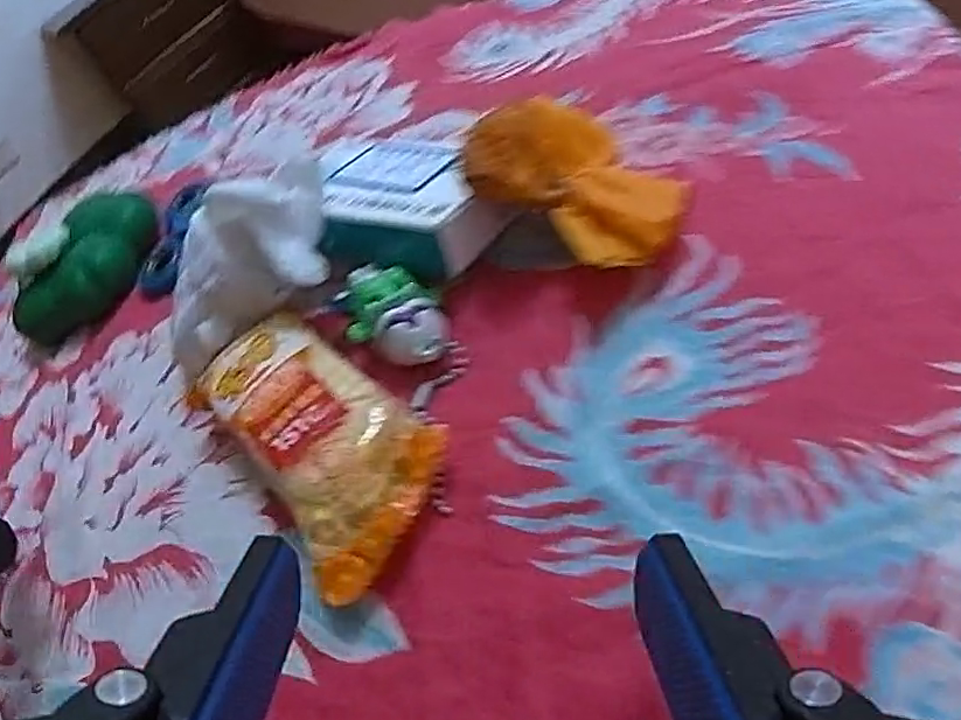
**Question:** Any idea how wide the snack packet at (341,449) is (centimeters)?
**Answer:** About 4.2 cm.

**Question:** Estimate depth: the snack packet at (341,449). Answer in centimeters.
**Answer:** 17.9 cm from the camera.

